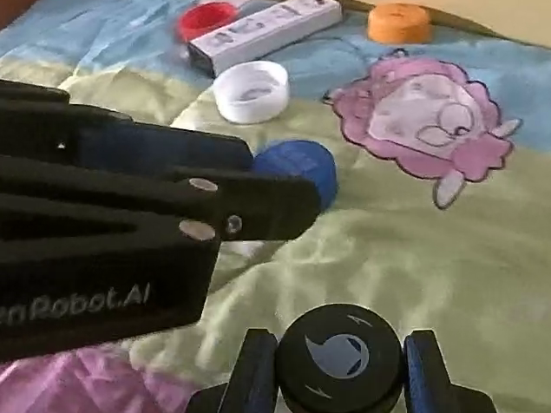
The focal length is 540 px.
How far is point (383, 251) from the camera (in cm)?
16.6
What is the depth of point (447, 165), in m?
0.192
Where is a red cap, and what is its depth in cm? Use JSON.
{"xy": [197, 21], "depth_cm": 26.3}
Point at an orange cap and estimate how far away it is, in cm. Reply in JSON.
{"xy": [390, 21], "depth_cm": 24.3}
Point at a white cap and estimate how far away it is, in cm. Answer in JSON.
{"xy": [250, 91], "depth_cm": 22.5}
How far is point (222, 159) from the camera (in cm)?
16.7
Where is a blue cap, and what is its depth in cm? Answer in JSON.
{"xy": [289, 158], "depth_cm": 16.8}
